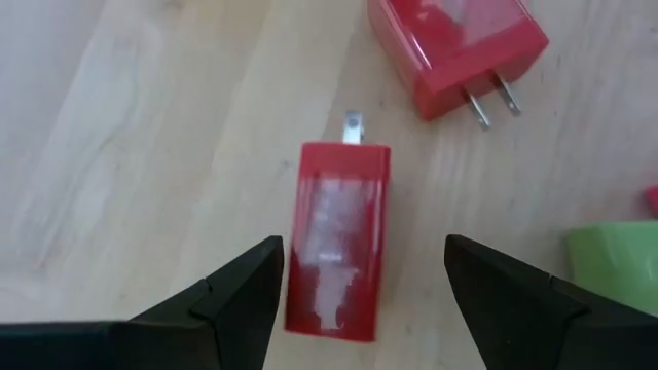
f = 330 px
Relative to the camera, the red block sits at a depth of 10.1 centimetres.
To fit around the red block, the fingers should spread 2.8 centimetres.
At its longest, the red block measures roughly 5.8 centimetres.
